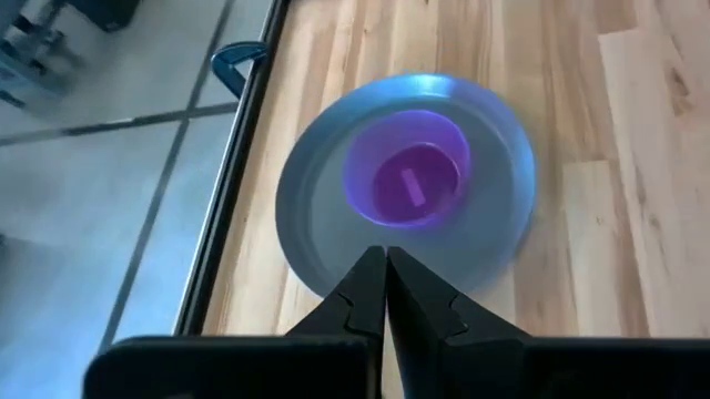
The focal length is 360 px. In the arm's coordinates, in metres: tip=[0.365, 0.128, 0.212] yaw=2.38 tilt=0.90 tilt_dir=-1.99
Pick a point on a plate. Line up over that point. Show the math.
Plate: pixel (464, 247)
Where the gripper would land: (477, 341)
Gap right in the picture ≈ 0.000 m
Gap up in the picture ≈ 0.080 m
Picture right, in the arm's axes = (cos(yaw), sin(yaw)) = (cos(2.38), sin(2.38)) = (-0.724, 0.690)
Picture up, in the arm's axes = (-sin(yaw), cos(yaw)) = (-0.690, -0.724)
Move = gap right × picture right + gap up × picture up = 0.000 × (-0.724, 0.690) + 0.080 × (-0.690, -0.724) = (-0.055, -0.058) m
Goal = tip + move = (0.365, 0.128) + (-0.055, -0.058) = (0.310, 0.070) m
Length of the move = √((-0.055)² + (-0.058)²) = 0.080 m
Lined up to begin with (within 0.02 m)? 0.080 ≥ 0.02, so no
